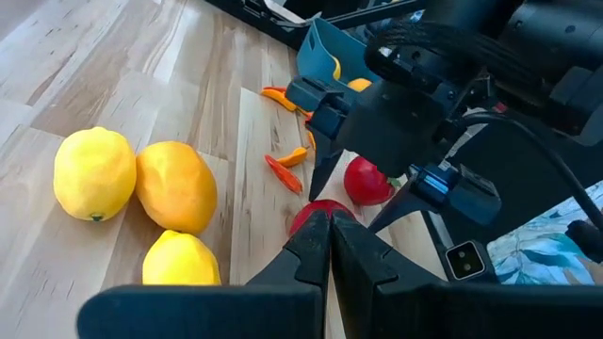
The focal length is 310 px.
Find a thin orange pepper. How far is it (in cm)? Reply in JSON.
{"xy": [285, 175], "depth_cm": 35.0}
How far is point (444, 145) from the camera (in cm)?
19.2
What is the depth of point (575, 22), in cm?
15.3
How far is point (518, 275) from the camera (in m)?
1.701
